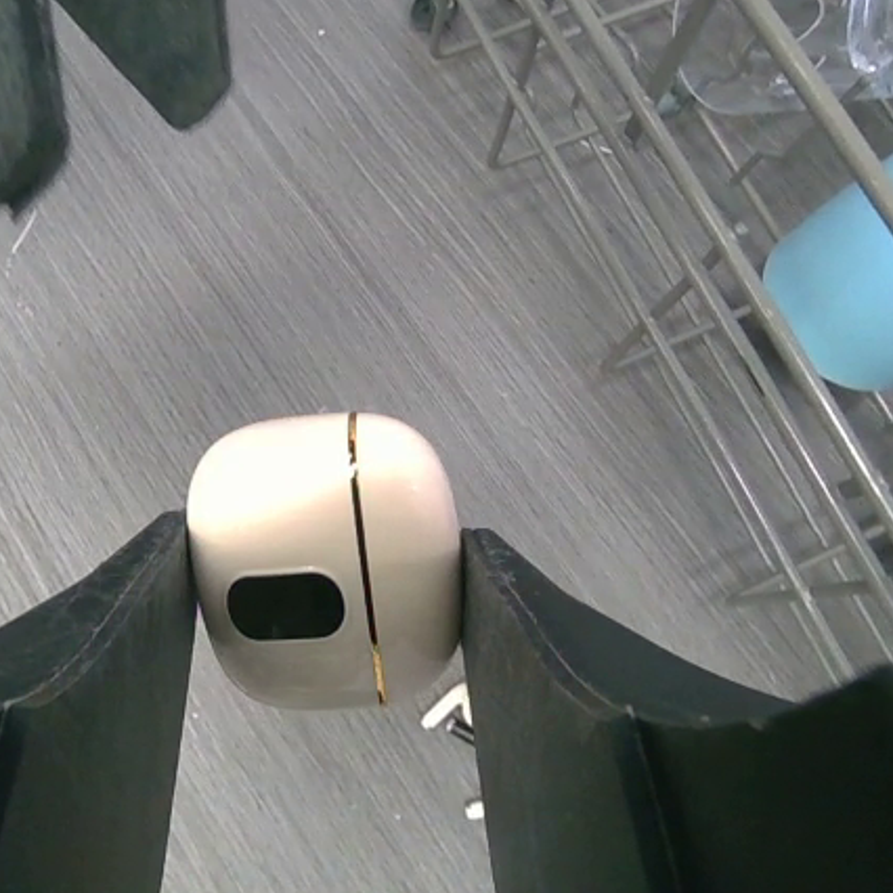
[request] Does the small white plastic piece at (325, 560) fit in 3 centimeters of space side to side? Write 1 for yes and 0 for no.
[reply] 0
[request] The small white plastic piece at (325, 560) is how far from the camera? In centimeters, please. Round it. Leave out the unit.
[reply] 13
